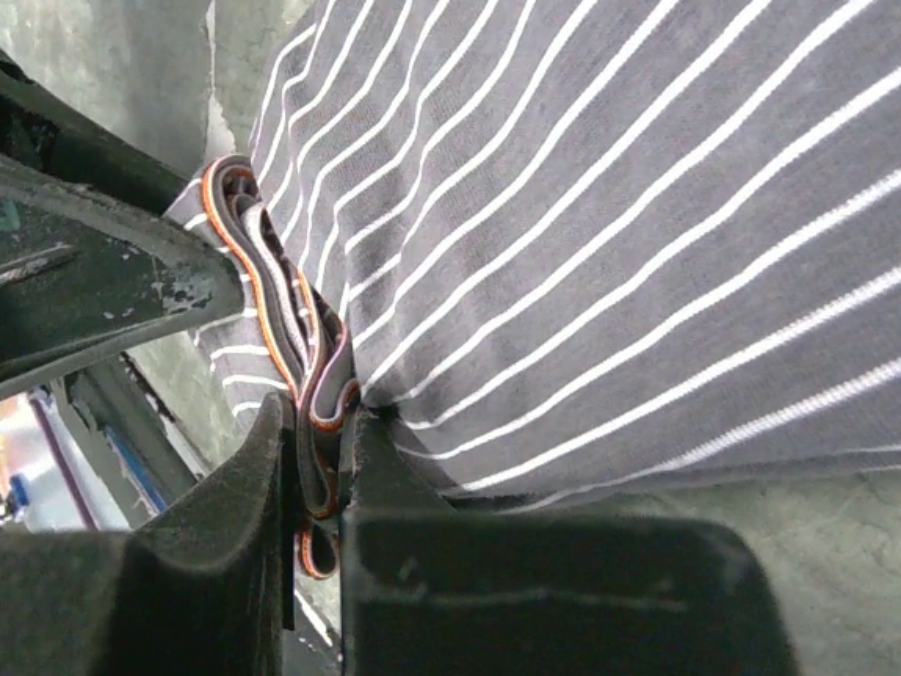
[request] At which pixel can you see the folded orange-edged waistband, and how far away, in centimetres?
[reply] <314, 402>, 13.3 centimetres
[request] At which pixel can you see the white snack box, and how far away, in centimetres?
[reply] Not in this picture.
